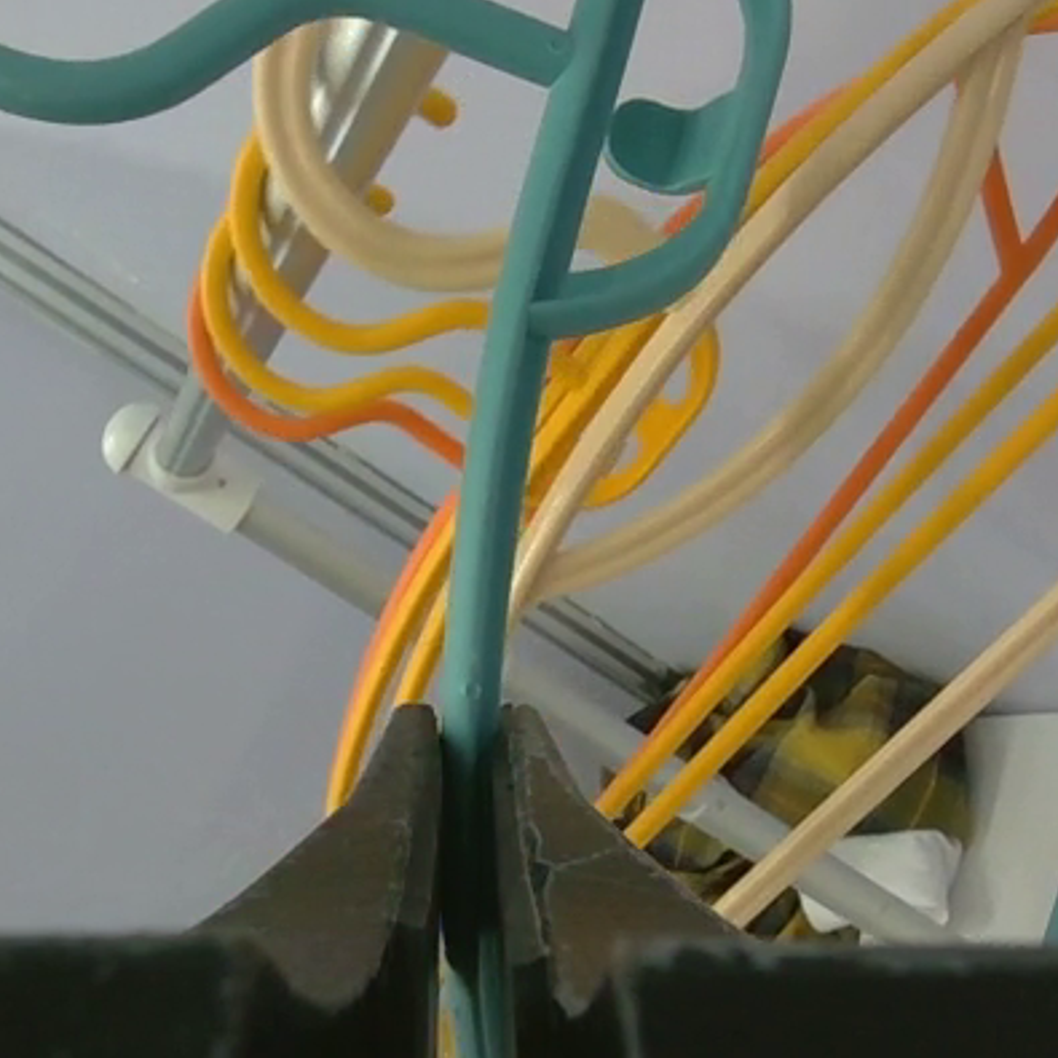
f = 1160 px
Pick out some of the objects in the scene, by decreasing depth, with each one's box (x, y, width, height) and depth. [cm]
- camouflage fabric: [632, 629, 340, 314], 75.7 cm
- beige plastic hanger: [254, 21, 408, 271], 19.6 cm

